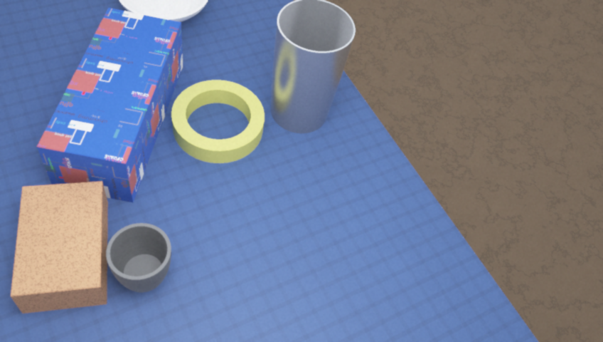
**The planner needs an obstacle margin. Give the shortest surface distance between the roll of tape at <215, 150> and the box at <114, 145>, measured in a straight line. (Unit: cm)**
1 cm

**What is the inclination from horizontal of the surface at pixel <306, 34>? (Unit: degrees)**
88°

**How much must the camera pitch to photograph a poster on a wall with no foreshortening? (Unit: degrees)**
54°

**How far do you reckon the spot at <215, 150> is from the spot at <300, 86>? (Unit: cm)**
12 cm

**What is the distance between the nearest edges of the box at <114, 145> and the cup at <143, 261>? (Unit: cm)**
5 cm

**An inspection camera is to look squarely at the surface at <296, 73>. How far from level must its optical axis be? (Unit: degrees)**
2°

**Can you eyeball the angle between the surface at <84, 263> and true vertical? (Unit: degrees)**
90°

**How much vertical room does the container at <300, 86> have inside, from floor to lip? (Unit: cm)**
13 cm

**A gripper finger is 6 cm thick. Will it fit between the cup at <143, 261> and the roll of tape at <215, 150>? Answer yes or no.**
Yes

